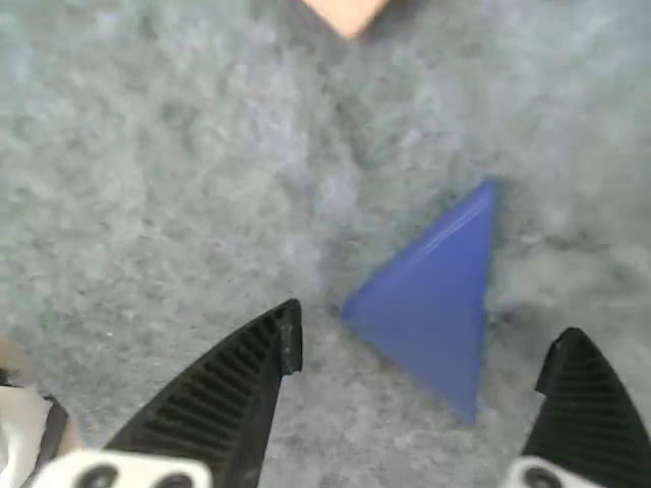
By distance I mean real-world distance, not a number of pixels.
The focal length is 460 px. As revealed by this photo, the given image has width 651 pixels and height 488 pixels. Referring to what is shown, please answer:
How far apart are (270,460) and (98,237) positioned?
9.8 centimetres

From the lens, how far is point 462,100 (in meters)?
0.104

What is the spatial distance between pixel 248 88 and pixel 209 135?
16 mm

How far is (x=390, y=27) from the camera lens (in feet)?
0.327

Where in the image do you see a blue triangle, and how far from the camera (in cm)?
(436, 303), 11.9 cm

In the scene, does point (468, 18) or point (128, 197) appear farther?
point (128, 197)

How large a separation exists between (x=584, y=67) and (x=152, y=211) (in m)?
0.111

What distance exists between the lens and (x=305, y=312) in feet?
0.441

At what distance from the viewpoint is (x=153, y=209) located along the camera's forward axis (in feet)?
0.416

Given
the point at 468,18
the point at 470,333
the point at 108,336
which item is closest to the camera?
the point at 468,18

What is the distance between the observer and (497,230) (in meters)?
0.115

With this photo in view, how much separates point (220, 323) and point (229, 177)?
4.8 centimetres

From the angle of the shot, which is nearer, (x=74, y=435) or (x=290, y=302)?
(x=290, y=302)

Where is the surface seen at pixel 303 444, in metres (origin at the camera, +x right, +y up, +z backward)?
(-0.011, -0.070, -0.160)

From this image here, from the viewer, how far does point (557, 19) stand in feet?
0.311

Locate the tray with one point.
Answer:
[343,13]

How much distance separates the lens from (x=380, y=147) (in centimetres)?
11.1

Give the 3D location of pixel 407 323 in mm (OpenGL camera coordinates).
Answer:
(20, -21, -124)

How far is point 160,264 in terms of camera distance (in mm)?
135
